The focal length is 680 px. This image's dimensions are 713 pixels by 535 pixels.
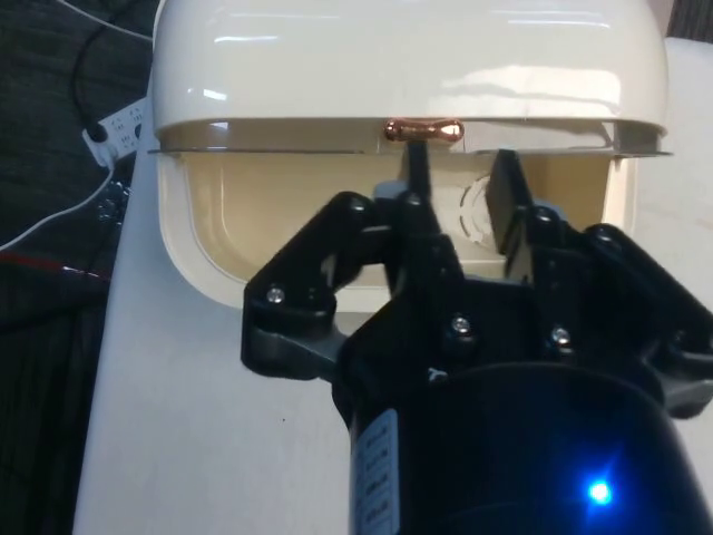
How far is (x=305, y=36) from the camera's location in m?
0.380

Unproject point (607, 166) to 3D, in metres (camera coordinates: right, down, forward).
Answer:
(0.181, -0.082, 0.497)

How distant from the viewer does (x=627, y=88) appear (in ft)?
1.275

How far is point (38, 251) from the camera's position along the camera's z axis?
1.445 meters

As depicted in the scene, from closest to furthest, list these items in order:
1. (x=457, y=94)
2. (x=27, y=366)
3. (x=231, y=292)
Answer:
(x=457, y=94), (x=231, y=292), (x=27, y=366)

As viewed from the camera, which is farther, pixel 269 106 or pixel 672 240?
pixel 672 240

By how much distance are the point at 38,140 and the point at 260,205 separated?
39.55 inches

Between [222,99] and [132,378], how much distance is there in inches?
14.56

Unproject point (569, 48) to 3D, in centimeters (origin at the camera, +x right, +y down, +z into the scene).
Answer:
(11.9, -13.0, 38.4)

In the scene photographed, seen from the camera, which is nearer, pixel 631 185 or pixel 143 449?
pixel 631 185

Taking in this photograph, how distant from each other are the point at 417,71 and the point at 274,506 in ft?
1.497

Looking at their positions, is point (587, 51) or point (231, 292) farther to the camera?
point (231, 292)

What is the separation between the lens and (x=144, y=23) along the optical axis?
1.417 m

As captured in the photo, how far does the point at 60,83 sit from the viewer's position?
143.0 cm

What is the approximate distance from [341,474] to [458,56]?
1.409 ft

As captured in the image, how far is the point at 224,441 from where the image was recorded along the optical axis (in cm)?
65.9

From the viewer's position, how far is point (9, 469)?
4.505 ft

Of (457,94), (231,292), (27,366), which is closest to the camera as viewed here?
(457,94)

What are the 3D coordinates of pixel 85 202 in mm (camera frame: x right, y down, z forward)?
(-575, -162, 1435)

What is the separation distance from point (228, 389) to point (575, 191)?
14.38 inches

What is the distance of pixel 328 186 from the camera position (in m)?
0.645

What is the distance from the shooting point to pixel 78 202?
1441 mm

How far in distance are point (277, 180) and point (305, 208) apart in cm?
3.8
